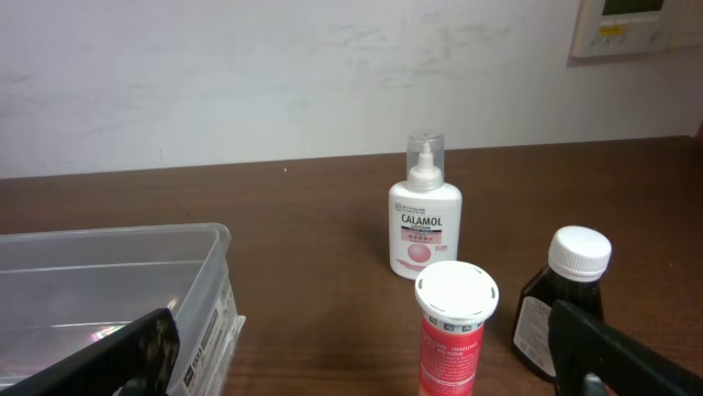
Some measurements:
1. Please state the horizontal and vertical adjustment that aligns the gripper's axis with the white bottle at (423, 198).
6.1 cm to the right, 5.4 cm down.
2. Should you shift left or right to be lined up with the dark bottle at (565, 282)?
Right.
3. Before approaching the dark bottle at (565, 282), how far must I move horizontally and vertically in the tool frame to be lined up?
12.9 cm to the right, 6.3 cm down.
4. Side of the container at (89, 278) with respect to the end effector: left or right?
Left.
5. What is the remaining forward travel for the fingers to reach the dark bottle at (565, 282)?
About 10.1 cm.
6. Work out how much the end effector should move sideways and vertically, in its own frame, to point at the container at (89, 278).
22.0 cm to the left, 11.6 cm down.
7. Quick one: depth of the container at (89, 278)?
About 29.9 cm.
